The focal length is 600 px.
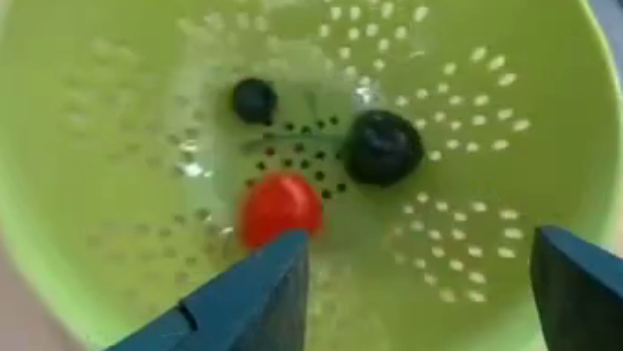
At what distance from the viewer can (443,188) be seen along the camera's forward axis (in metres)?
0.189

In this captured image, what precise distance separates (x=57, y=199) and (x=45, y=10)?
1.73 inches

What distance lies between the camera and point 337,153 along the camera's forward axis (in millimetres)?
196

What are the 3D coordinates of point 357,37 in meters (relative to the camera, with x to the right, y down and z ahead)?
(0.016, -0.046, 0.200)

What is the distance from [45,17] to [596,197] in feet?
0.457

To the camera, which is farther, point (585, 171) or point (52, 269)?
point (585, 171)

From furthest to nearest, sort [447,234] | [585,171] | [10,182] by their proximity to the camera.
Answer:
[447,234]
[585,171]
[10,182]

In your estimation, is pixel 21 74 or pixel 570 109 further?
pixel 570 109

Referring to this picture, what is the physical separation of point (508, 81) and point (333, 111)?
0.188 feet

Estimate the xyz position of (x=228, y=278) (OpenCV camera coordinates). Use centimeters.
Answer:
(-1.1, 1.4, 8.5)

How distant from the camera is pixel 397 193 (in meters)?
0.194

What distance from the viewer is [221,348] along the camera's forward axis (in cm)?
6.6

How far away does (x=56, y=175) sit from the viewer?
0.482 feet

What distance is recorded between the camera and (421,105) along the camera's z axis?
0.650 ft

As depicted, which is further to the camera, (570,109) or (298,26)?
(298,26)

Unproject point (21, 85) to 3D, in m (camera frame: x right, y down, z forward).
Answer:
(-0.064, -0.020, 0.139)

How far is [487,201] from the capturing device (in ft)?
0.585

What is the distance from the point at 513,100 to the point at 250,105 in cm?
8.2

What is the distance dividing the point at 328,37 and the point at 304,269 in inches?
4.67

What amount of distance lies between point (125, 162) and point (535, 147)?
0.387ft

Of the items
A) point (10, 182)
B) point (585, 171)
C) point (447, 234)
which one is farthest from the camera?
point (447, 234)

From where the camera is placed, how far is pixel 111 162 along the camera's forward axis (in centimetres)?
16.9

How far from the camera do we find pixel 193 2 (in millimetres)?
185
